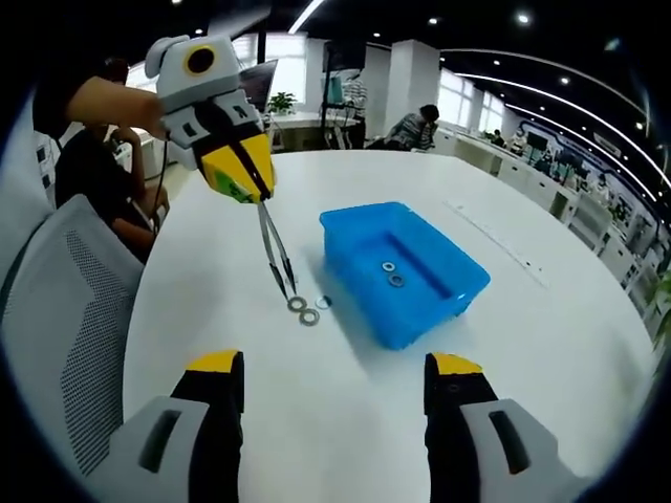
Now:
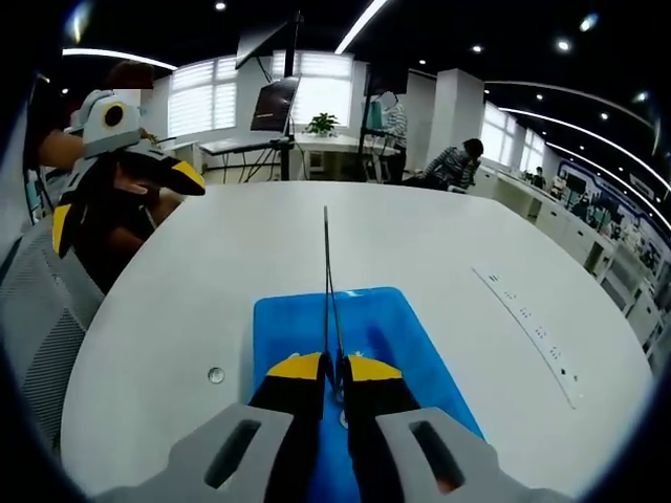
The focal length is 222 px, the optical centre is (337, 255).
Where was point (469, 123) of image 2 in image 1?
[426, 89]
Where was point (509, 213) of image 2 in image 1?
[470, 167]
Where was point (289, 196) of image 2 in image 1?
[283, 165]
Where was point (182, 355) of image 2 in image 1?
[256, 276]
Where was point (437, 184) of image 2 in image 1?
[399, 148]
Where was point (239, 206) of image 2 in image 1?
hidden
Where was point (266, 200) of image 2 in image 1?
hidden
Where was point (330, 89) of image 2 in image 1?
[286, 68]
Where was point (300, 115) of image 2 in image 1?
hidden
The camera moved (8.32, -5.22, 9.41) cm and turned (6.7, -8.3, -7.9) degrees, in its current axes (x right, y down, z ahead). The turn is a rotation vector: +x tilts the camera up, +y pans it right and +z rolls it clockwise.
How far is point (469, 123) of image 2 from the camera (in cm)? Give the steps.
Same point in image 1: (426, 89)
Lens distortion: too large to triangulate
Depth by eye ≈ 306.2 cm
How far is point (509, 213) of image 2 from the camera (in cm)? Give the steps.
Same point in image 1: (470, 167)
Lens distortion: too large to triangulate
Depth by eye ≈ 69.0 cm
